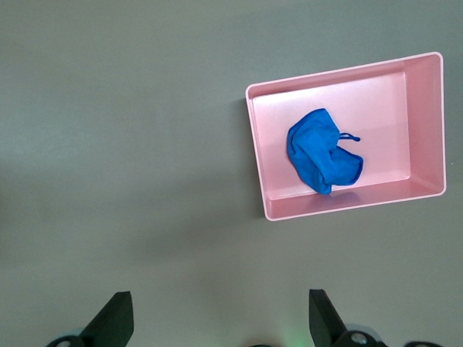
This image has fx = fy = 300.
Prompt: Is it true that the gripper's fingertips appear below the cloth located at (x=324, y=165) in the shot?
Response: yes

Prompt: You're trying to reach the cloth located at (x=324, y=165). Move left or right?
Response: right

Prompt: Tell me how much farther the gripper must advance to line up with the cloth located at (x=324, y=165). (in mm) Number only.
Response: 390

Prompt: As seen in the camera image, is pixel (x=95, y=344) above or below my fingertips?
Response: below

